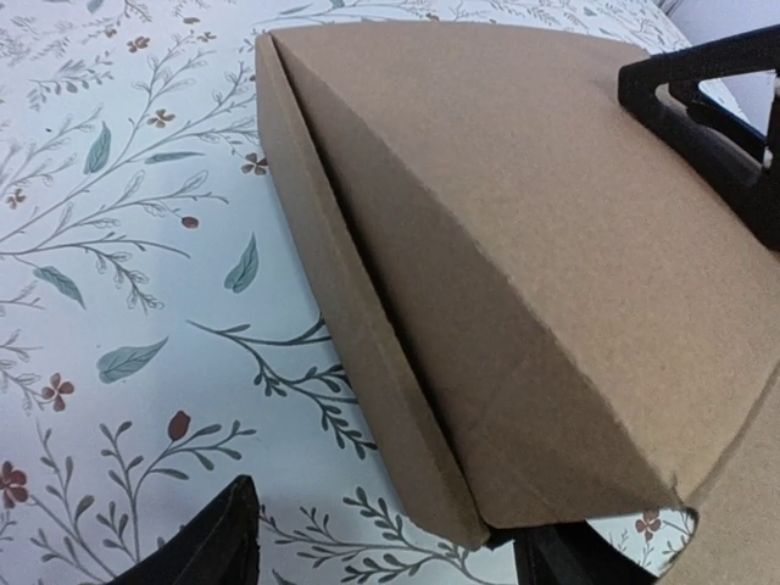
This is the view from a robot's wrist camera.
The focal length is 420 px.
Move the end effector until it points at the cardboard seen at column 551, row 311 — how far in each direction, sideways and vertical?
right: 2.6 cm / up: 5.6 cm

